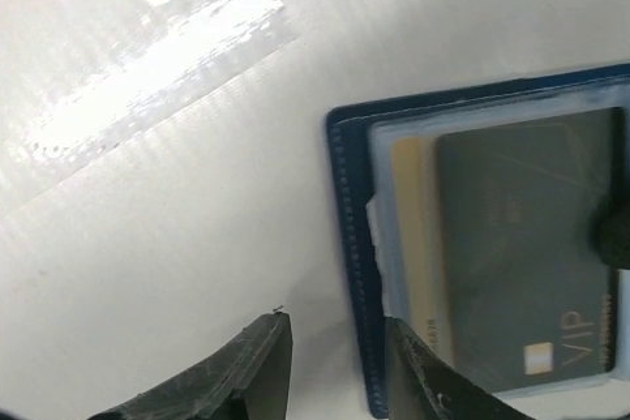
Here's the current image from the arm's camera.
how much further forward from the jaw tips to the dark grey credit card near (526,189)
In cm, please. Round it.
3 centimeters
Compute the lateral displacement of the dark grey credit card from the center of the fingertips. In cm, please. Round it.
right 5 centimeters
